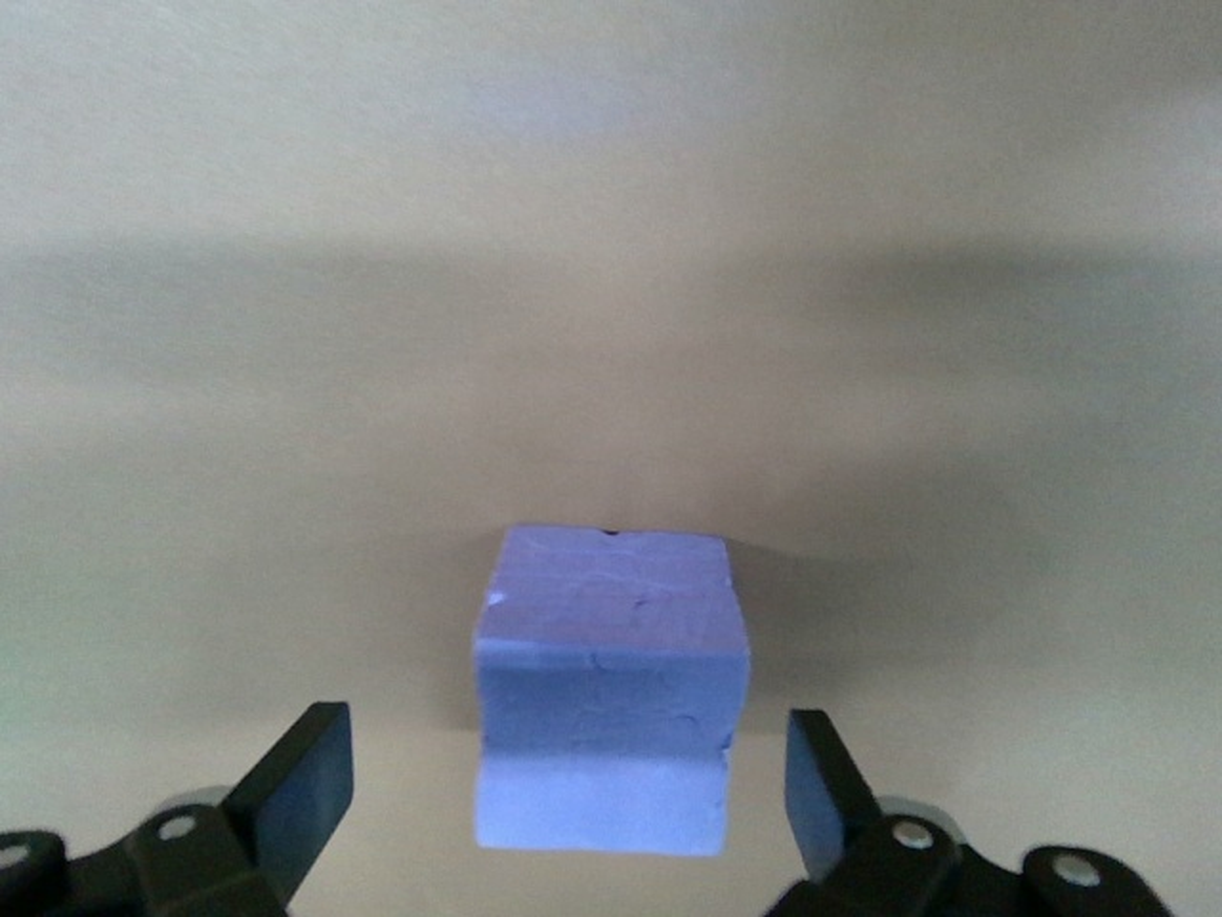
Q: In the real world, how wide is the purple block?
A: approximately 57 mm
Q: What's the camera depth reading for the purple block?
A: approximately 155 mm
